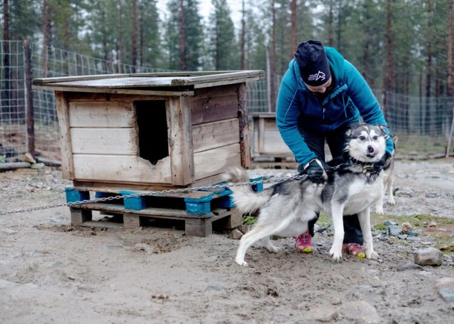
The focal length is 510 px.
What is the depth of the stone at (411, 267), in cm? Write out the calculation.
Edge pixels: (396, 268), (422, 267)
Real size ≈ 21.2 cm
Apparent size = √((422 − 396)² + (268 − 267)²) = 26 px
Distance = focal length × real size / apparent size = 510 × 21.2 / 26 = 415.8 cm
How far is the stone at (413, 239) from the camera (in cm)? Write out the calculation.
Edge pixels: (406, 238), (421, 240)
Real size ≈ 15.8 cm
Apparent size = √((421 − 406)² + (240 − 238)²) = 15 px
Distance = focal length × real size / apparent size = 510 × 15.8 / 15 = 537.2 cm
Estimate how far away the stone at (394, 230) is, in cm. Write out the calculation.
Edge pixels: (388, 229), (402, 229)
Real size ≈ 15.7 cm
Apparent size = 402 − 388 = 14 px
Distance = focal length × real size / apparent size = 510 × 15.7 / 14 = 571.9 cm
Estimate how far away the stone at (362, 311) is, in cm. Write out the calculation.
Edge pixels: (338, 311), (377, 311)
Real size ≈ 24.0 cm
Apparent size = 377 − 338 = 39 px
Distance = focal length × real size / apparent size = 510 × 24.0 / 39 = 313.8 cm
